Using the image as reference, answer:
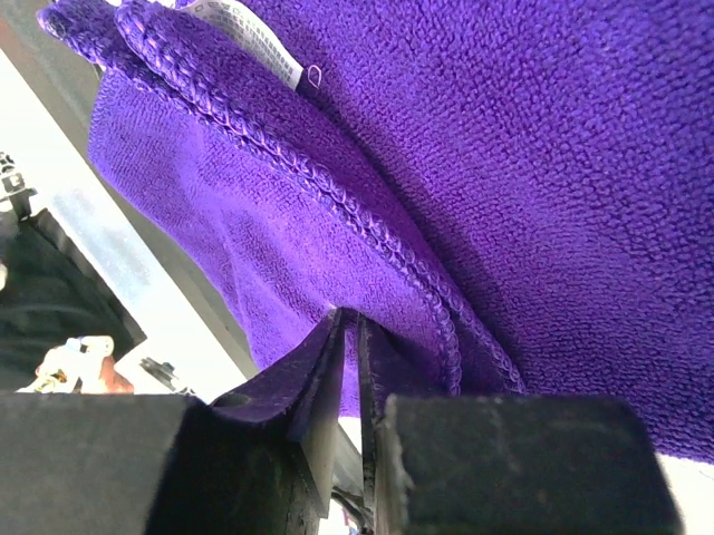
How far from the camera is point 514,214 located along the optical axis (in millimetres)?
84

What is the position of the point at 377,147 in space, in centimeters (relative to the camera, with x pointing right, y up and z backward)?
(0.3, 2.6, -9.8)

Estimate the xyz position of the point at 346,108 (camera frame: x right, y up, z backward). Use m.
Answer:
(-0.004, 0.035, -0.098)

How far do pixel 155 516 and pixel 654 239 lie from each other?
3.02 inches

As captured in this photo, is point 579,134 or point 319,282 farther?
point 319,282

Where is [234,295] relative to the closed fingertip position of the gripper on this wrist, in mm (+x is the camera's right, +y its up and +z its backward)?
(-52, 5, -42)

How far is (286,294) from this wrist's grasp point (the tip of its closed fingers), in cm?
2.4

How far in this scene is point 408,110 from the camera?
0.285 ft

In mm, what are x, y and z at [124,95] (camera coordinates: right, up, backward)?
(-78, 55, -140)

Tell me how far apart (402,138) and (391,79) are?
12 millimetres

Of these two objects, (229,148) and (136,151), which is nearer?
(229,148)

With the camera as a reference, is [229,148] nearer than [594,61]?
No

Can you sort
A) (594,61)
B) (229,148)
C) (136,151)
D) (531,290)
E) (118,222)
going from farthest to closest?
(118,222) > (136,151) > (229,148) > (531,290) > (594,61)

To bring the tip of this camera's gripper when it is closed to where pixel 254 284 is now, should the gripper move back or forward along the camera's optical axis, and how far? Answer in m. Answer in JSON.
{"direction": "forward", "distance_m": 0.019}

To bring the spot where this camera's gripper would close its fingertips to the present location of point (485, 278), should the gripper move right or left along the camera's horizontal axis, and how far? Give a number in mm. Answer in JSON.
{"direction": "right", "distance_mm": 32}

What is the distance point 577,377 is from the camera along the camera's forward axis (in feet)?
0.32

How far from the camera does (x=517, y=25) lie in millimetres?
65

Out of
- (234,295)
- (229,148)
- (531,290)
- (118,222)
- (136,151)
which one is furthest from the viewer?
(118,222)

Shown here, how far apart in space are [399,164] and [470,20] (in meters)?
0.03

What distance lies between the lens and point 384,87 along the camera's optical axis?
8.8 cm

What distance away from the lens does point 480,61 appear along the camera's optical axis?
0.07 metres

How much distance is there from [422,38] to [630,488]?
0.07 m

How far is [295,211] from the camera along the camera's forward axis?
0.12 meters

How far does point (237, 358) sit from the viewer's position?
0.33 meters

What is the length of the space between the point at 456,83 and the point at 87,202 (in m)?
0.39

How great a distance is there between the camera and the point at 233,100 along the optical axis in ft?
0.29

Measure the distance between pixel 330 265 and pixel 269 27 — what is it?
0.06m
